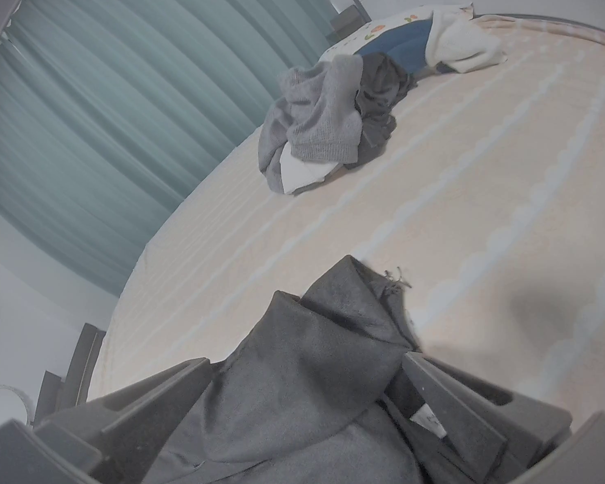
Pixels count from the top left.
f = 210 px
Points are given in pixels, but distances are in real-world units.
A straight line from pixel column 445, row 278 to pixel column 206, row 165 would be 62.5 inches long.
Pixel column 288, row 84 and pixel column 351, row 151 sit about 5.8 inches from each other.
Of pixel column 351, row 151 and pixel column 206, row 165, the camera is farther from pixel column 206, row 165.
